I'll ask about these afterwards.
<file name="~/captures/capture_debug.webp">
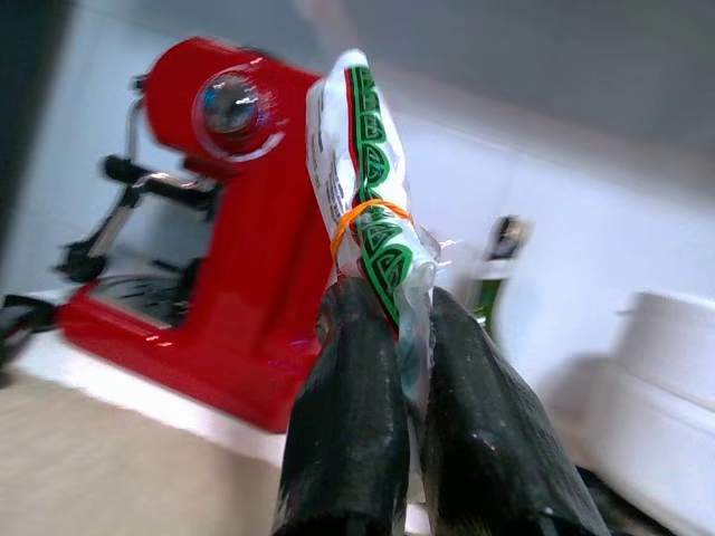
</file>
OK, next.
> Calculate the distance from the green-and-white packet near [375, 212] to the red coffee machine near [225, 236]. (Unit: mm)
285
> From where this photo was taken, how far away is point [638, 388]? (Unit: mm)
357
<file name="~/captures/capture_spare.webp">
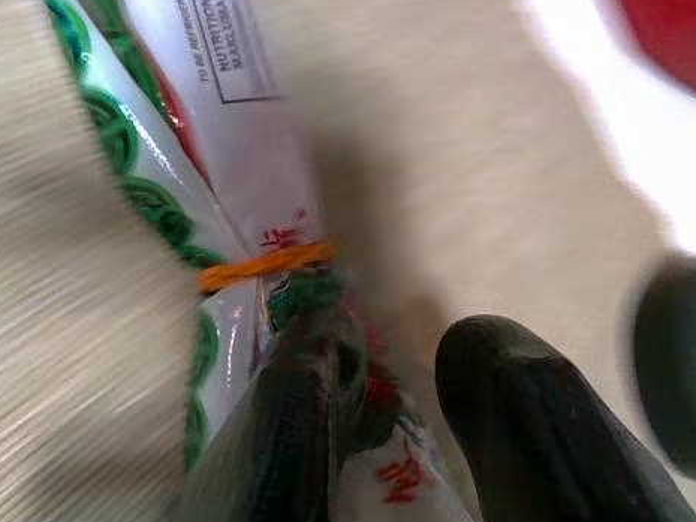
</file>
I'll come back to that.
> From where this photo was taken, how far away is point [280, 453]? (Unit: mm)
64
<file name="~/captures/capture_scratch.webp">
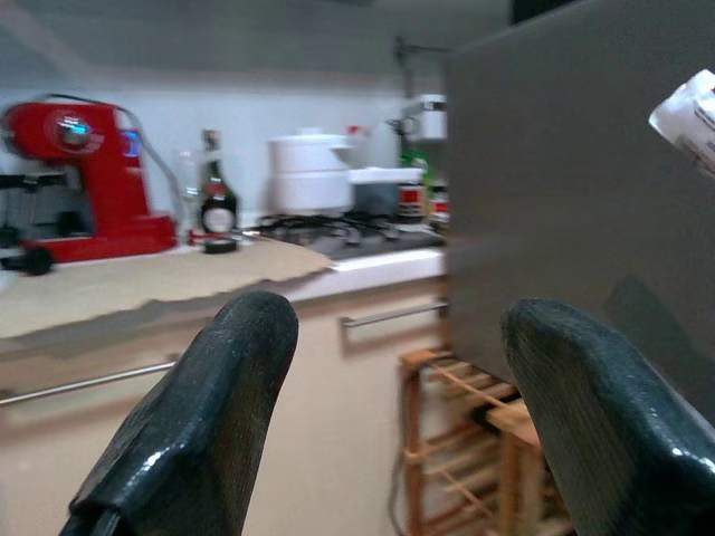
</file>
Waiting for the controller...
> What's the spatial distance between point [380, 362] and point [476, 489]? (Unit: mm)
269
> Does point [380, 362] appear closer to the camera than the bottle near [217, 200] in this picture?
yes
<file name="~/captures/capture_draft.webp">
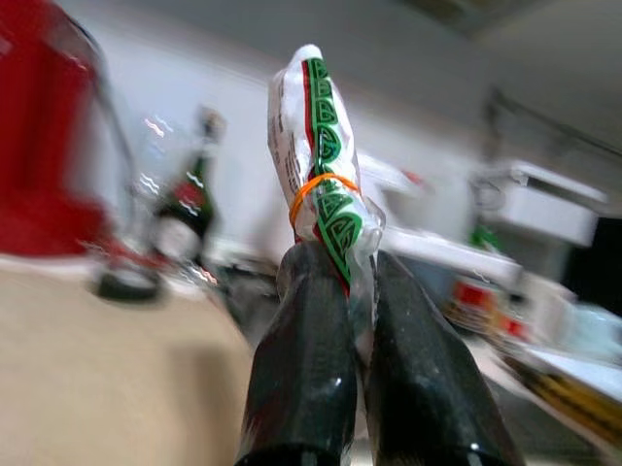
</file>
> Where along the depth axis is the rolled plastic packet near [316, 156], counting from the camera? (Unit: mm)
111
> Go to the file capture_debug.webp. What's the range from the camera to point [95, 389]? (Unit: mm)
324
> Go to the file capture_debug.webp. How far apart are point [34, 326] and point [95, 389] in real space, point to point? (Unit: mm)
97
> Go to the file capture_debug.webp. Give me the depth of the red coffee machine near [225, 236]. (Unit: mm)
365
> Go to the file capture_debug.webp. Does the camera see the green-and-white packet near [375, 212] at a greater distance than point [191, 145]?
no
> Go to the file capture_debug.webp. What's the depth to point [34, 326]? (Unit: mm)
369
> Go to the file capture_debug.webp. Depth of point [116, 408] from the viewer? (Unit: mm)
311
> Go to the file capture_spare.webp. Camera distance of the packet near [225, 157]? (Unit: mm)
104
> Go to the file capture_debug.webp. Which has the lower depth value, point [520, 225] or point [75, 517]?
point [75, 517]
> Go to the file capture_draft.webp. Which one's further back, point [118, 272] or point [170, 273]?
point [170, 273]
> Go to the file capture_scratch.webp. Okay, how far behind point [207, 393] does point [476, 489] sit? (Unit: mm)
700
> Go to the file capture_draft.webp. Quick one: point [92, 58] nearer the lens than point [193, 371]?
no
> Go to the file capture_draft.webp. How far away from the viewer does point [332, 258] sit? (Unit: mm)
79
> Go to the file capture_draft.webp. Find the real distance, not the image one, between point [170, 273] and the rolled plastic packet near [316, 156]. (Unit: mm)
429
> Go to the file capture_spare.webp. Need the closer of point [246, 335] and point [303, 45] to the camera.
point [246, 335]
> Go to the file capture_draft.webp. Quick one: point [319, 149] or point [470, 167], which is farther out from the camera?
point [470, 167]
